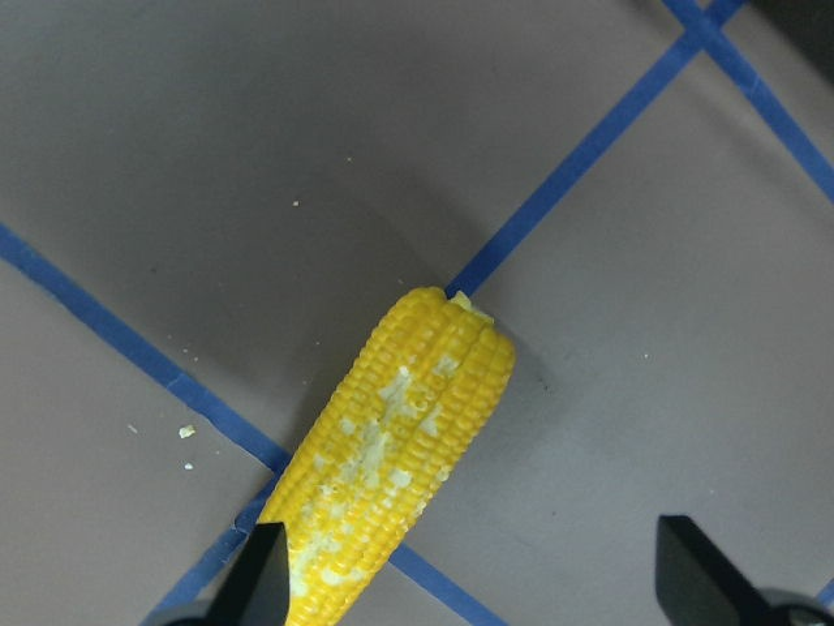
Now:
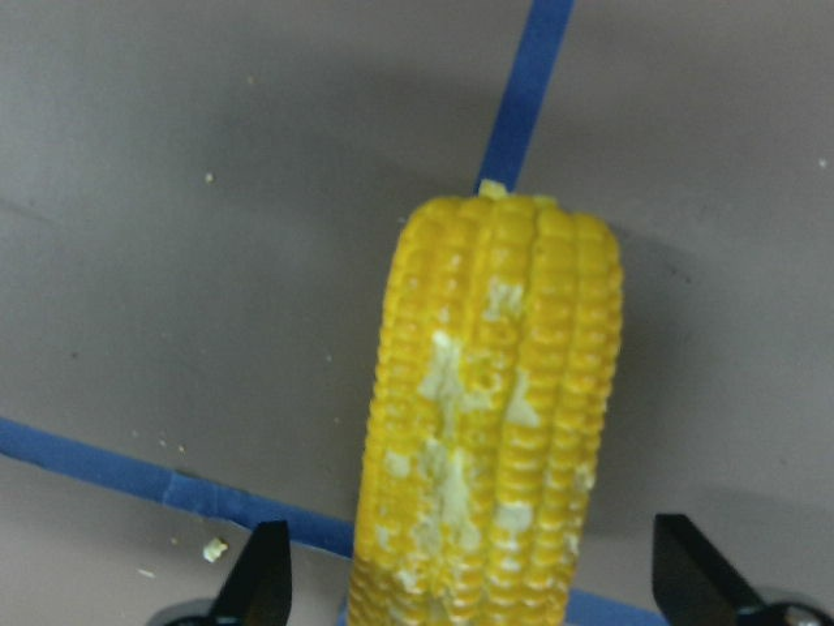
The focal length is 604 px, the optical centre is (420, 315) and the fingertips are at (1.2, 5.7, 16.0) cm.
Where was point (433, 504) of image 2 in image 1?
[359, 455]
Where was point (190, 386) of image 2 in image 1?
[221, 322]
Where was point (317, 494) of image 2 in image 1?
[269, 421]
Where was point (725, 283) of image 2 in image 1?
[565, 398]
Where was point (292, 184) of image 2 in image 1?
[344, 230]
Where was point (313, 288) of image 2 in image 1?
[327, 297]
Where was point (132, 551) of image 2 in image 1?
[130, 411]
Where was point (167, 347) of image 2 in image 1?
[218, 292]
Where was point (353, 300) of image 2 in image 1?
[348, 314]
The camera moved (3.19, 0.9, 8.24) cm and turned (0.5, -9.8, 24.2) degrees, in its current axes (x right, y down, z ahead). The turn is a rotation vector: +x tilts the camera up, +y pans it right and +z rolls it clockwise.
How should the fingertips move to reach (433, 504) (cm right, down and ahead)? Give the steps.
Match in image 1: (359, 455)
Lens distortion: small
Without the rotation = (359, 455) rotated by (-0.5, 9.8, -24.2) degrees = (524, 452)
Disparity in x = 524 - 433 = 91 px
Pixels from centre = 524 - 420 = 104 px
Depth = (focal length × move right - pixels from centre × move ahead) / disparity = (604 × 3.19 - 104 × 8.24) / 91 = (1926.76 - 856.96) / 91 = 1069.8 / 91 = 11.8 cm
Right of the camera = (x - centre x) × depth / focal length = (433 - 420) × 11.8 / 604 = 0.3 cm
Down from the camera = (y - centre y) × depth / focal length = (504 - 315) × 11.8 / 604 = 3.7 cm
From the fingertips = (right, down, depth) - fingertips = (0.3, 3.7, 11.8) - (1.2, 5.7, 16.0) = (-0.9, -2.0, -4.2) cm
Between the fingers? no
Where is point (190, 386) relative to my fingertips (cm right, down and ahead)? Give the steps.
Match in image 1: (221, 322)
Lens distortion: small
Without the rotation = (221, 322) rotated by (-0.5, 9.8, -24.2) degrees = (348, 384)
Disparity in x = 348 - 190 = 158 px
Pixels from centre = 348 - 420 = -72 px
Depth = (focal length × move right - pixels from centre × move ahead) / disparity = (604 × 3.19 - (-72) × 8.24) / 158 = (1926.76 - (-593.28)) / 158 = 2520.04 / 158 = 15.9 cm
Right of the camera = (x - centre x) × depth / focal length = (190 - 420) × 15.9 / 604 = -6.1 cm
Down from the camera = (y - centre y) × depth / focal length = (386 - 315) × 15.9 / 604 = 1.9 cm
From the fingertips = (right, down, depth) - fingertips = (-6.1, 1.9, 15.9) - (1.2, 5.7, 16.0) = (-7.3, -3.8, -0.1) cm
Between the fingers? no
